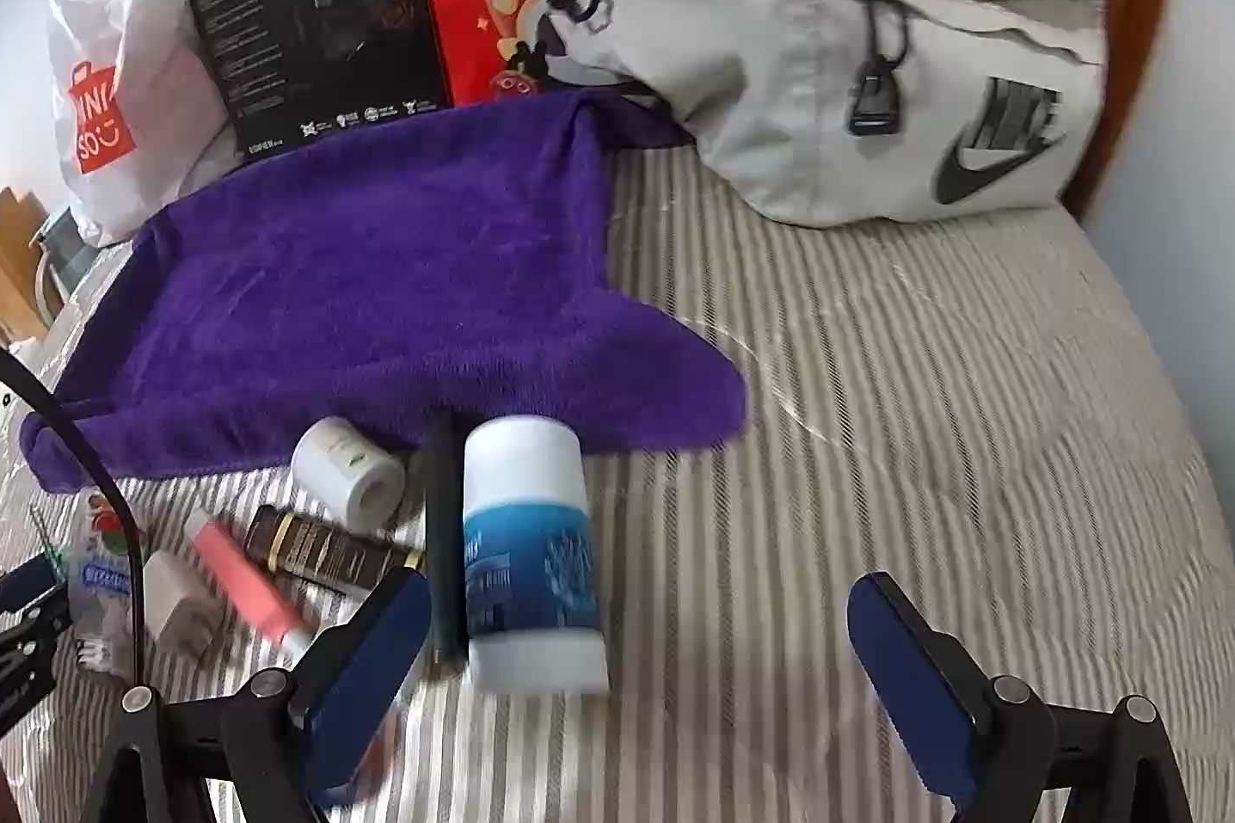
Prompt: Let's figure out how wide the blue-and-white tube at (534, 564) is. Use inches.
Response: The blue-and-white tube at (534, 564): about 1.3 in.

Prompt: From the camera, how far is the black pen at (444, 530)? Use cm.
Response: Around 14.5 cm.

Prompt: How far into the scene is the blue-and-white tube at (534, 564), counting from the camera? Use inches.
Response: It's roughly 4.9 in from the lens.

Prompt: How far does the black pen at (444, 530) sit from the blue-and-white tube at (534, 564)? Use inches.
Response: ~1.5 in

